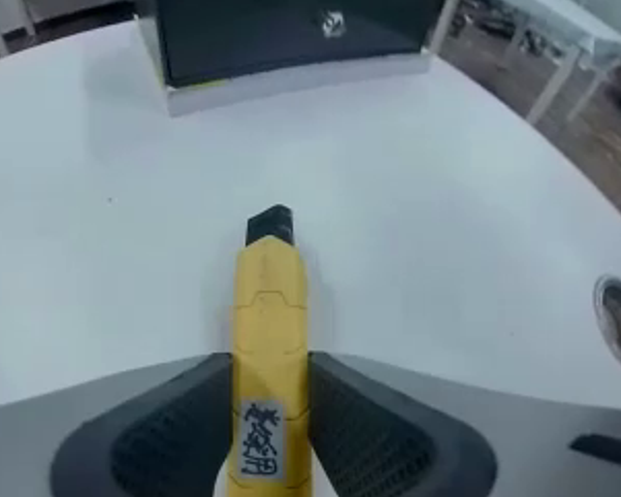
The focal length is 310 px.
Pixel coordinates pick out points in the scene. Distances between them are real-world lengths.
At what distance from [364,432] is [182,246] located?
0.359 ft

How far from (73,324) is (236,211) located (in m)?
0.095

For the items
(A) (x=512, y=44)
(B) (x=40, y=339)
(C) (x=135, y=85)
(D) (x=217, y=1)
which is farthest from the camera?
(A) (x=512, y=44)

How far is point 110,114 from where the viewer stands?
0.178 metres

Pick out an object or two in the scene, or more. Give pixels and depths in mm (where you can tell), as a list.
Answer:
- yellow utility knife (269, 380): 115 mm
- small round ring (619, 318)
- black box (285, 19): 177 mm

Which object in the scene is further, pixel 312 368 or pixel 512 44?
pixel 512 44

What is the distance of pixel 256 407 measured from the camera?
11.1 centimetres

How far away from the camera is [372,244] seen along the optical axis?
0.537 feet

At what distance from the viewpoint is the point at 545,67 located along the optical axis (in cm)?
237.0

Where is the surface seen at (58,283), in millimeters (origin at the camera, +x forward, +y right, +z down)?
(119, -116, 20)

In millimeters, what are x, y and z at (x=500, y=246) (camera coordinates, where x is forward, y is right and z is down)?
(179, 115, 1)

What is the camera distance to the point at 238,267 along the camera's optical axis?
12.9 cm

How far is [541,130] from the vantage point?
1706mm

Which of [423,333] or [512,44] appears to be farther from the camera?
[512,44]

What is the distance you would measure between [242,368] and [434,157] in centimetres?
18.2

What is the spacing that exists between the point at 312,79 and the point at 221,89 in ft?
0.245

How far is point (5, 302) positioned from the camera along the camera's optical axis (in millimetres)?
107

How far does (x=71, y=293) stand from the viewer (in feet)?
0.389
